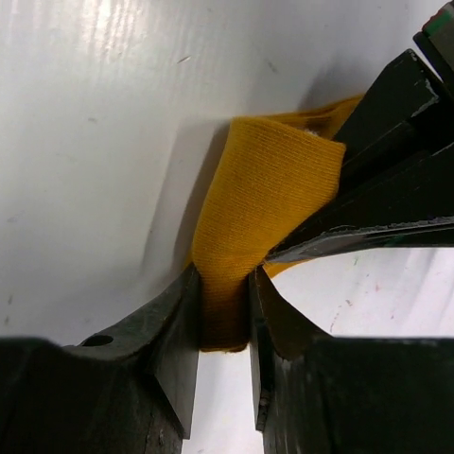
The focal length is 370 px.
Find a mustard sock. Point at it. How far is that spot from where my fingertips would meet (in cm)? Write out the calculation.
Where the fingertips would meet: at (224, 271), depth ≈ 14.9 cm
Mustard sock: at (277, 174), depth ≈ 12.0 cm
Ahead = object depth - fingertip depth = 12.0 - 14.9 = -2.9 cm
Right of the fingertips ≈ 1.8 cm
Down from the fingertips ≈ -3.5 cm
Straight-line distance = √(ahead² + right² + down²) = √((-2.9)² + 1.8² + (-3.5)²) = 4.9 cm
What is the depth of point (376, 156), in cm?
12.6
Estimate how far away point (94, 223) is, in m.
0.136
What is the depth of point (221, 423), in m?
0.213
